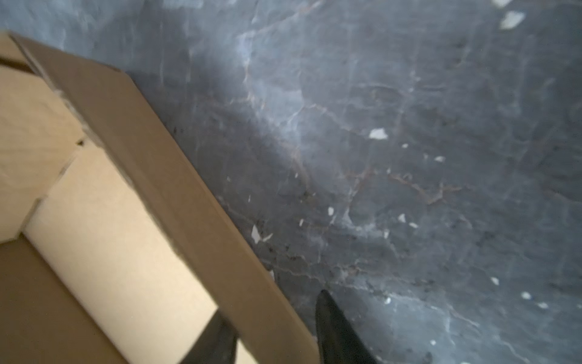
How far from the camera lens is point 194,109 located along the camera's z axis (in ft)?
0.335

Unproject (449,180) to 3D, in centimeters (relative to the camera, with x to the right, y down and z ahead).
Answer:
(7.1, -0.1, 8.5)

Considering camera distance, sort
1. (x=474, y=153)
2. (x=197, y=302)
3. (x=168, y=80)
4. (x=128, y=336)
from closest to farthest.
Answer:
(x=474, y=153) < (x=168, y=80) < (x=197, y=302) < (x=128, y=336)

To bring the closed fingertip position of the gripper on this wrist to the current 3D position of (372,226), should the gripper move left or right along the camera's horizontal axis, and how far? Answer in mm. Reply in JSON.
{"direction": "right", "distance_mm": 46}

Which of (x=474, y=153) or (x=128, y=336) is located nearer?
(x=474, y=153)

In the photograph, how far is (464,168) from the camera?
82 millimetres

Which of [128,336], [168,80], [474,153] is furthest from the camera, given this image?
[128,336]

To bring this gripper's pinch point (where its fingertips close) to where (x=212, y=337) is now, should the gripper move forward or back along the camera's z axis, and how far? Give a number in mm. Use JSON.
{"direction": "back", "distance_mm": 29}

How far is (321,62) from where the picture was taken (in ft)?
0.277

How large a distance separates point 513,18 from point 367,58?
46 millimetres

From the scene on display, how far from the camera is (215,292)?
0.236ft

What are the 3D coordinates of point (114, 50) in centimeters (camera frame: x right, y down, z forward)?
(-8.4, -6.3, 10.4)

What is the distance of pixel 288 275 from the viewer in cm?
11.4

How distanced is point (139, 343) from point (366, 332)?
0.528ft

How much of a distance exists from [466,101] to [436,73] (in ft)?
0.050

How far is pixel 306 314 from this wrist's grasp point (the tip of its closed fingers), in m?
0.036

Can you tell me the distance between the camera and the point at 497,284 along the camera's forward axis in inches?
3.56

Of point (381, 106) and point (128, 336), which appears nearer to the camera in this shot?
point (381, 106)

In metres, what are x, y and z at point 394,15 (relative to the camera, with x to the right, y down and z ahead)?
(0.043, -0.058, 0.075)

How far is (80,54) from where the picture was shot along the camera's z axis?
10.9 centimetres

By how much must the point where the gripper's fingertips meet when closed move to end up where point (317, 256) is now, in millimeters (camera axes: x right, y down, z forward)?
(21, -14, 13)

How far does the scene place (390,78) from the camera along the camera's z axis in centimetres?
8.1

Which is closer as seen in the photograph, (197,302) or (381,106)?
(381,106)

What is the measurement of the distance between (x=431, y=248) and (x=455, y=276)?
0.017 meters

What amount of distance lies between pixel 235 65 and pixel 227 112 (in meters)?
0.019

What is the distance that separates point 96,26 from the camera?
0.103 metres
